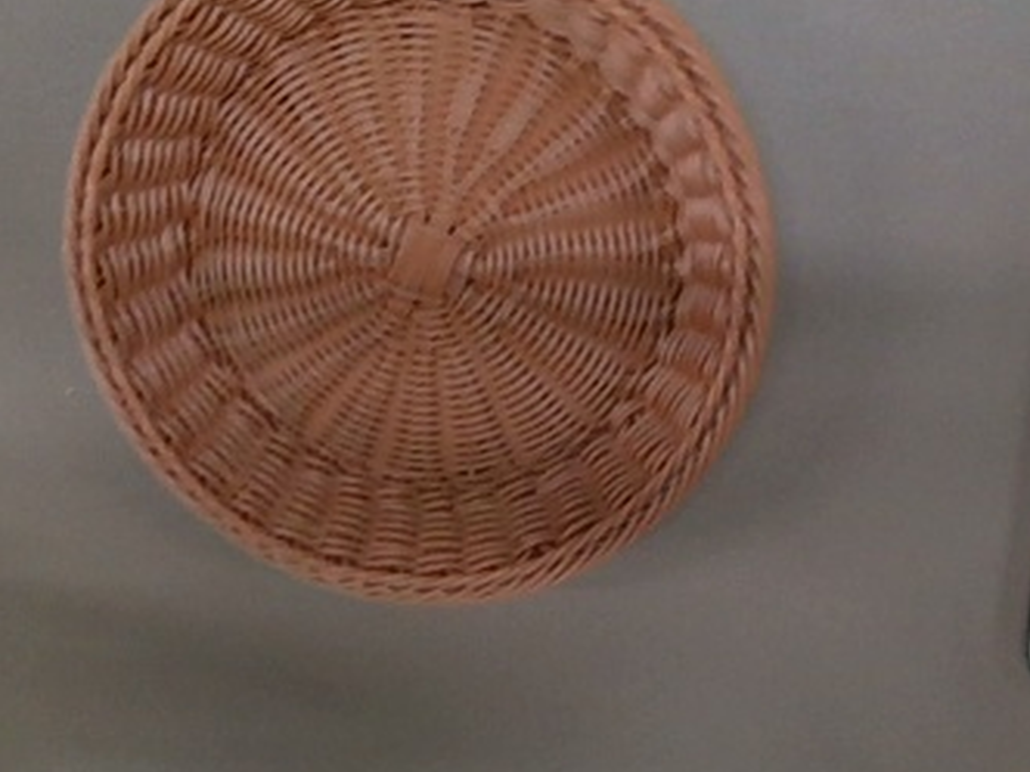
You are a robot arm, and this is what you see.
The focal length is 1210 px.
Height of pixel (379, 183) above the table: 0.016 meters
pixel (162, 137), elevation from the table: 0.033 meters
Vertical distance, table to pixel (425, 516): 0.028 meters
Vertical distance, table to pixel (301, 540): 0.047 meters
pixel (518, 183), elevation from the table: 0.019 meters
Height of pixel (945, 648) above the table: 0.000 meters
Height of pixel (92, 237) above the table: 0.057 meters
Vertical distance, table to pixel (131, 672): 0.000 meters
